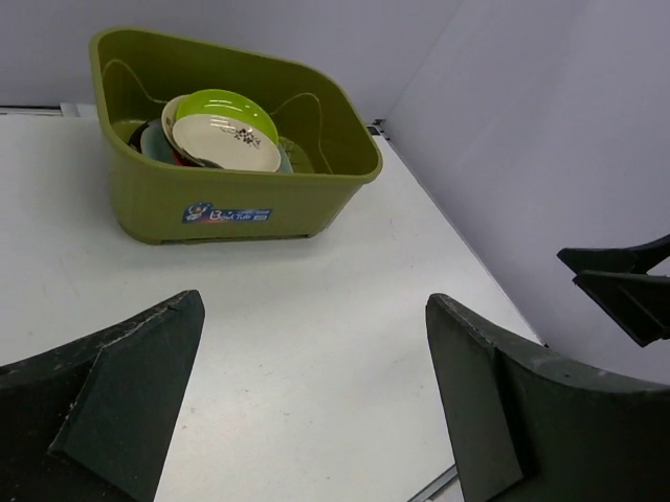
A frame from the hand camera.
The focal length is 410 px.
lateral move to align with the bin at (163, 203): 19 cm left.
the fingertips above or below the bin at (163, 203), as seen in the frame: Below.
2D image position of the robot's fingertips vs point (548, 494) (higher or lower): Higher.
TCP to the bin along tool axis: 27 cm.
